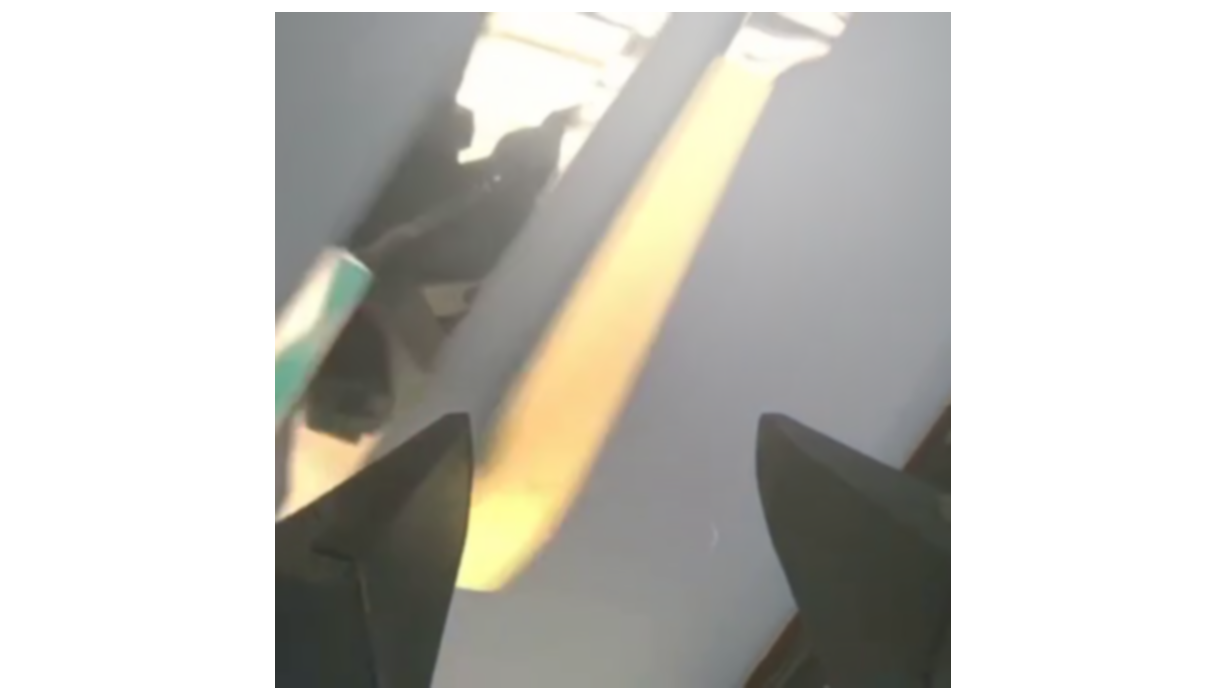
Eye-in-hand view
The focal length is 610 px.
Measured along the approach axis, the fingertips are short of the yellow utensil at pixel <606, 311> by 1.5 cm.
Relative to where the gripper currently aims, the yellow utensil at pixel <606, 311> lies 0.1 cm to the left and 2.2 cm up.
